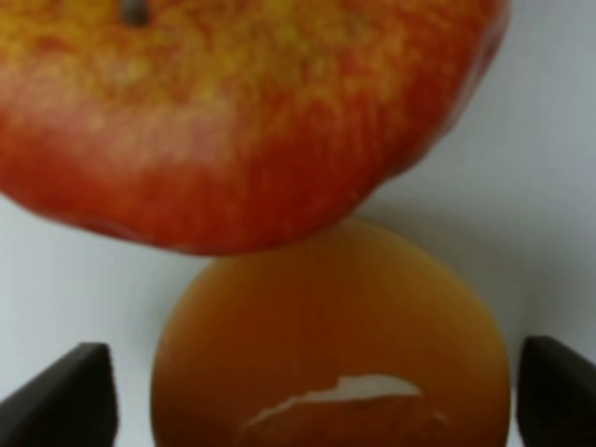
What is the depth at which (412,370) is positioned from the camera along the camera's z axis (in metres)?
0.083

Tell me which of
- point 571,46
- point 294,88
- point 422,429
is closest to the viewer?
point 294,88

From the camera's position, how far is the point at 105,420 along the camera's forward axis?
11.0 cm

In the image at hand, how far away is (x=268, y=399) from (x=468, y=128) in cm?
6.3

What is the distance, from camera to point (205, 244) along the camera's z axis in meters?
0.057

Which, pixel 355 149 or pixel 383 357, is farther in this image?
pixel 383 357

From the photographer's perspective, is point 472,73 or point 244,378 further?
point 244,378

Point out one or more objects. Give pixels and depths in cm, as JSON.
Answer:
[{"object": "round orange fruit", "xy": [331, 335], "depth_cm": 8.5}]

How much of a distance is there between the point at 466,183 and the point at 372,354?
0.146 feet

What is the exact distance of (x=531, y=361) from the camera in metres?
0.116

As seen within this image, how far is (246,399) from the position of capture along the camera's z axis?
0.083 meters

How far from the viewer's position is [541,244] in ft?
0.367

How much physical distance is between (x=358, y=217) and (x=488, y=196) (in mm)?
26

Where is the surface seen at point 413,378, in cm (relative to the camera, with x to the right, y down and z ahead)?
(1.7, 2.2, 8.3)

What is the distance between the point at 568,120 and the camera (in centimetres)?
10.5

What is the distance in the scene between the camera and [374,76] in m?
0.050

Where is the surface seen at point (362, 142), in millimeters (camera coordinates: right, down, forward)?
(6, -8, 52)

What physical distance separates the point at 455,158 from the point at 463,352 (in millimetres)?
40
